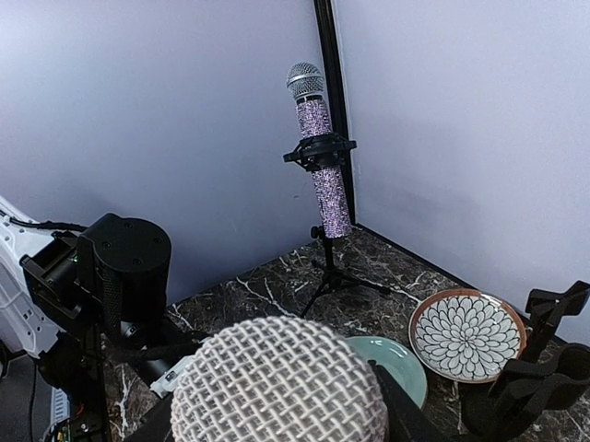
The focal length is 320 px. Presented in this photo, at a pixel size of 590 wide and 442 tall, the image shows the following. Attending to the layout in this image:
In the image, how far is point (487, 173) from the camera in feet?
1.558

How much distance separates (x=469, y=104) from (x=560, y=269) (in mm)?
323

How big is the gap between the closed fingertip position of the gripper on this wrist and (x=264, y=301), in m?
0.560

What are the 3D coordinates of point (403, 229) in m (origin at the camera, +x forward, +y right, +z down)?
(0.727, 0.282, 0.019)

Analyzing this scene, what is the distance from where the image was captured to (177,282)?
72.1 centimetres

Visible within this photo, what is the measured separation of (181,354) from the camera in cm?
21.0

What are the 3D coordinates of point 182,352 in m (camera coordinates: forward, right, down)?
(0.211, -0.077, 0.096)

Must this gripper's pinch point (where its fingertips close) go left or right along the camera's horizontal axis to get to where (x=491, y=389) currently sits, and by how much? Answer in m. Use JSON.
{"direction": "right", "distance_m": 0.161}

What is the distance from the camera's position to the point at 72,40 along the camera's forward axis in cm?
43.5

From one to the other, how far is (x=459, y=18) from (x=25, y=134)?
0.812 m

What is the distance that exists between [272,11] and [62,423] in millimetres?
941

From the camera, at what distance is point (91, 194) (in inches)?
22.04

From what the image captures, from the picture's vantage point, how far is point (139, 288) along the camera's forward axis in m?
0.192

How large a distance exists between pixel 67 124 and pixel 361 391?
2.151 feet

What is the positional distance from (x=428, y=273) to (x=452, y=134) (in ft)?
0.962

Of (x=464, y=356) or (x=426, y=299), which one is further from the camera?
(x=426, y=299)

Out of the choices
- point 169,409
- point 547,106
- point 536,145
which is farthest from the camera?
point 536,145

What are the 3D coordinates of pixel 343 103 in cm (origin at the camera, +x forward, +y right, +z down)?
(74.6, 14.3, -29.6)

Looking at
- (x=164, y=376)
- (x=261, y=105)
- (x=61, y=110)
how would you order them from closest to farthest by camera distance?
(x=164, y=376), (x=61, y=110), (x=261, y=105)

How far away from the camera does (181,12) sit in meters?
0.519

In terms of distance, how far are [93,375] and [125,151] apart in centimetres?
44.8

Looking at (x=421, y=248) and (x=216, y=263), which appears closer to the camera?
(x=421, y=248)

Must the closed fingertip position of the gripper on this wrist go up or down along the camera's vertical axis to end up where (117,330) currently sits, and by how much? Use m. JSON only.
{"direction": "down", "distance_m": 0.029}

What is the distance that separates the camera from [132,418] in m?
0.410

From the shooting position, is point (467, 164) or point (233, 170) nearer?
point (467, 164)

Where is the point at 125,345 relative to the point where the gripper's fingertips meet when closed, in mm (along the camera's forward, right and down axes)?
(118, -125, 45)

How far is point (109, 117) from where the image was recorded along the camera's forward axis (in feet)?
1.739
